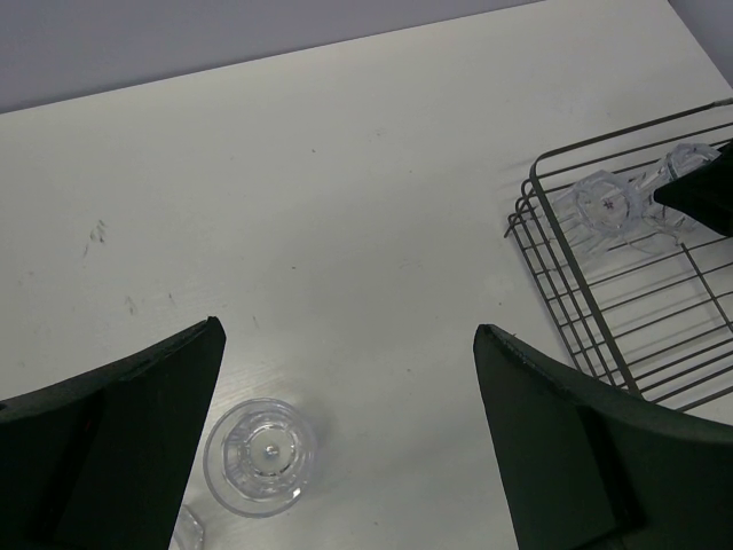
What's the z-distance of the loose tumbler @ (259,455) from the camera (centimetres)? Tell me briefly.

The depth at the loose tumbler @ (259,455) is 41.4 centimeters.

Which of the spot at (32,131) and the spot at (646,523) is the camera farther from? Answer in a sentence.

Given the spot at (32,131) and the spot at (646,523), the farther one from the lens is the spot at (32,131).

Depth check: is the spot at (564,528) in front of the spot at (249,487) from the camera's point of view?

Yep.

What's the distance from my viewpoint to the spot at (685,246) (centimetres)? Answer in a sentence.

The camera sees the spot at (685,246) at a depth of 54.0 centimeters.

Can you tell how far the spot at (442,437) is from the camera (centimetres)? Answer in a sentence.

The z-distance from the camera to the spot at (442,437) is 43.9 centimeters.

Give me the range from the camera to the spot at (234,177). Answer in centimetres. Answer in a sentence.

From the lens, the spot at (234,177) is about 50.1 centimeters away.

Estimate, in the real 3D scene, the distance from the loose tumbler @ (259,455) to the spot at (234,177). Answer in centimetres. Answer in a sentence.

The straight-line distance between the loose tumbler @ (259,455) and the spot at (234,177) is 29.5 centimeters.

